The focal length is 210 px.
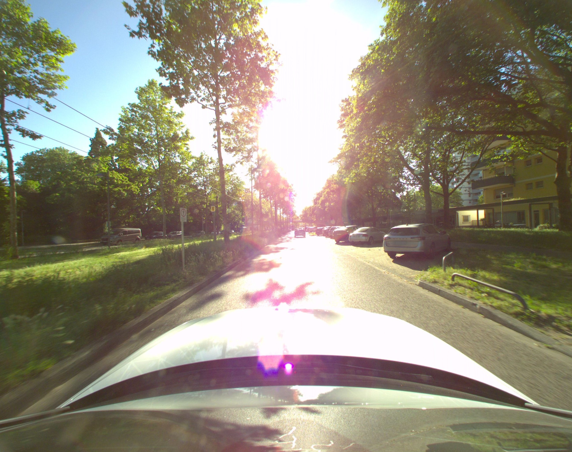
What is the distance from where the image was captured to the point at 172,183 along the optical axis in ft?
134

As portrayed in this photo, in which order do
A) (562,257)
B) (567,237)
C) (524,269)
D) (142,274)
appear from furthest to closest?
(567,237) → (562,257) → (524,269) → (142,274)

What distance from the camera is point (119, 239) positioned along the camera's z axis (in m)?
26.7

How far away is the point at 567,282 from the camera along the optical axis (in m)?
4.47

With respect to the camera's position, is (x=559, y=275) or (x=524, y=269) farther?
(x=524, y=269)

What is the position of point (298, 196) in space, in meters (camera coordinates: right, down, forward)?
(2.47, -7.54, 58.93)

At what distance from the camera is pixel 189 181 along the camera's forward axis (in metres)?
33.5

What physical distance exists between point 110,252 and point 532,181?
142ft

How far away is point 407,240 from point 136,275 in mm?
9276

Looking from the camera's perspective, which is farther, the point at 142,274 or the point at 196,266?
the point at 196,266

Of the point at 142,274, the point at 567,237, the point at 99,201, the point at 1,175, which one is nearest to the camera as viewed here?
the point at 142,274

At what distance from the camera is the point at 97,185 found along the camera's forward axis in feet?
92.2

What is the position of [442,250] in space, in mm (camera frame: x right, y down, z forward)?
(7106, 1165, 9975)

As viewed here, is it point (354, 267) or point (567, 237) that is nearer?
point (354, 267)

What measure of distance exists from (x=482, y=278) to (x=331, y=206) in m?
45.5

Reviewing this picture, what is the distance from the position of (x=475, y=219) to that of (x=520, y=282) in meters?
38.9

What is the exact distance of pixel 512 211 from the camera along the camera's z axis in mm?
28154

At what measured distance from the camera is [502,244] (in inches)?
429

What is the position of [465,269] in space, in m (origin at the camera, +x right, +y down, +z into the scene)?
(5.12, 1.28, 6.23)

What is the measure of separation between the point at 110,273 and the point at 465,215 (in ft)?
144

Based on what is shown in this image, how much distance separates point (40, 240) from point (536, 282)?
49.0m

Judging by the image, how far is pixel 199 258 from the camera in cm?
878

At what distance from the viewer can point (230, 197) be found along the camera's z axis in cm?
4469
